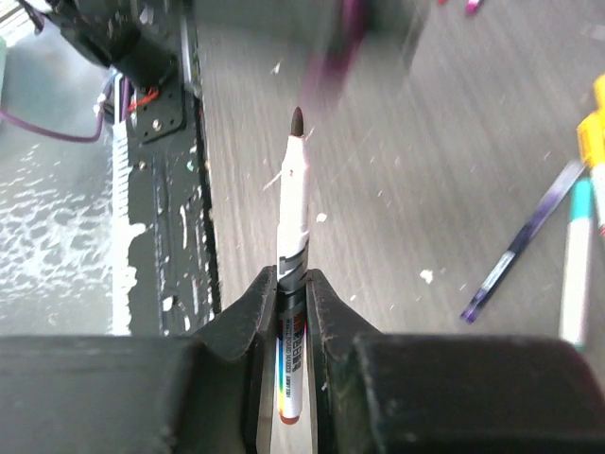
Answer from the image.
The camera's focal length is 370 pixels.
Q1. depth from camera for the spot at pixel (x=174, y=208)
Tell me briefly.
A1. In camera coordinates, the spot at pixel (x=174, y=208) has a depth of 0.42 meters.

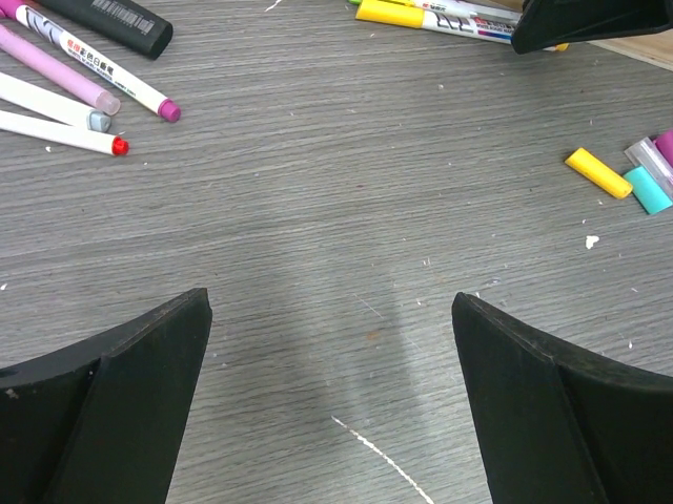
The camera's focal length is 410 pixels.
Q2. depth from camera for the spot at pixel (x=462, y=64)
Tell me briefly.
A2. In camera coordinates, the spot at pixel (x=462, y=64) has a depth of 0.26 meters.

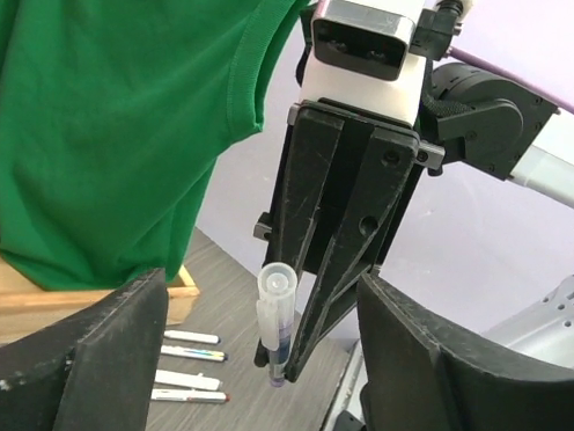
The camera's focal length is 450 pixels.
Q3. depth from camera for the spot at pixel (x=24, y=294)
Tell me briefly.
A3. In camera coordinates, the spot at pixel (x=24, y=294) has a depth of 0.40 meters.

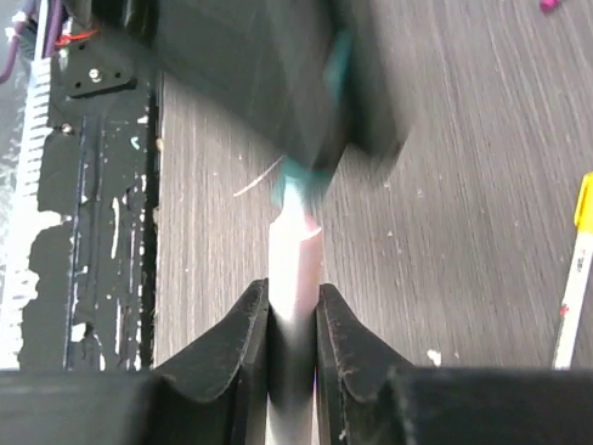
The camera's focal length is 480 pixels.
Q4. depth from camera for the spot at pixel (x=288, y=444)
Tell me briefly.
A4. In camera coordinates, the spot at pixel (x=288, y=444) has a depth of 0.13 meters.

